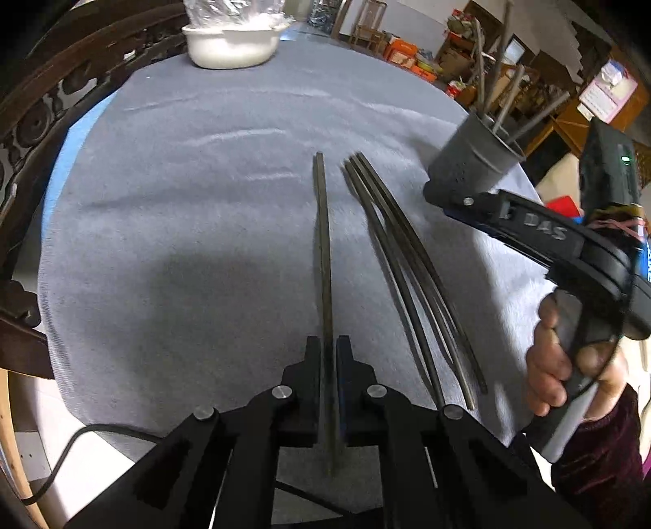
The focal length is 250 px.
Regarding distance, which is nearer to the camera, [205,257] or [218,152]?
[205,257]

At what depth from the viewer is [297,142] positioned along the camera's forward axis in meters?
0.224

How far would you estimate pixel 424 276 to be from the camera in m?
0.191

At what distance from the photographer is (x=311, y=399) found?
3.01 inches

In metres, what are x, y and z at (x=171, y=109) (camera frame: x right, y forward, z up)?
(-0.184, 0.204, 0.204)

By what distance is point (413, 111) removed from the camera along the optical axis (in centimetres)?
35.3

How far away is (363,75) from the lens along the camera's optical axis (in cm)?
38.2

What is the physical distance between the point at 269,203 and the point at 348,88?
30.3 cm

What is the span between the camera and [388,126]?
0.963 ft

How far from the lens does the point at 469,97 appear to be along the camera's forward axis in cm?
205.5

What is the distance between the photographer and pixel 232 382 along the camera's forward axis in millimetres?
124

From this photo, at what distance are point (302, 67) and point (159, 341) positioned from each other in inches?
18.51

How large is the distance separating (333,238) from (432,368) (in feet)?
0.395

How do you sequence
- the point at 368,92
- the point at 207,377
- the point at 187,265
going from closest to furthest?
1. the point at 207,377
2. the point at 187,265
3. the point at 368,92

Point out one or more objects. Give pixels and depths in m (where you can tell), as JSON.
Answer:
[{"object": "grey cup", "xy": [472, 163], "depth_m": 0.203}, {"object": "white bowl", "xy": [232, 45]}, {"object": "grey tablecloth", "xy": [183, 212], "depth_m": 0.159}]

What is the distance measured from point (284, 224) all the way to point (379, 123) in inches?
9.20

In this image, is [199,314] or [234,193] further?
[234,193]

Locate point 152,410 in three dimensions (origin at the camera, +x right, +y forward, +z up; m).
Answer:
(-0.096, 0.100, -0.073)
